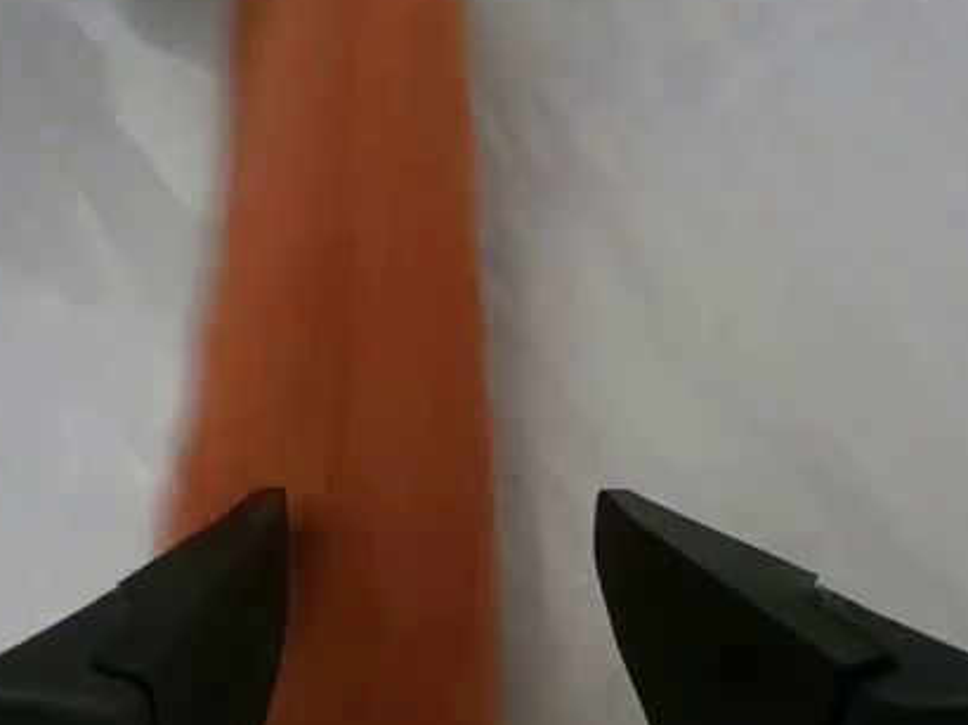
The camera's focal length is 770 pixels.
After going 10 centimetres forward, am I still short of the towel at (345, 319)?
No
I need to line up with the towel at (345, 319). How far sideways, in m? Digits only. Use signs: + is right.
-0.019
